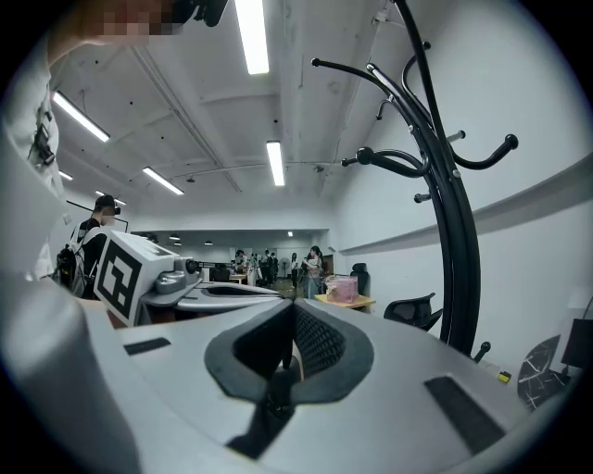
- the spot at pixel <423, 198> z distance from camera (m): 0.23
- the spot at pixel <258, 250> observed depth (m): 4.63
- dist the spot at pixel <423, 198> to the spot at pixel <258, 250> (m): 4.72
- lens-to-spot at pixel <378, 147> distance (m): 1.56
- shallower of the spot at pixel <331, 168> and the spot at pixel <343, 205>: spot at pixel <331, 168>
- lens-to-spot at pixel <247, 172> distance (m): 3.19
